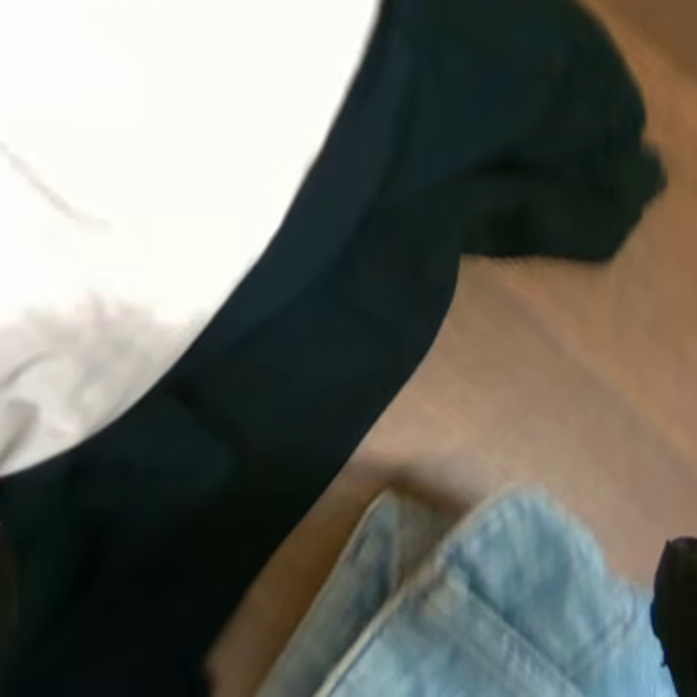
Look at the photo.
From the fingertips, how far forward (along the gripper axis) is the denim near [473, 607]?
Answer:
Something like 4.5in.
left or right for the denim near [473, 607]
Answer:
Pretty sure it's right.
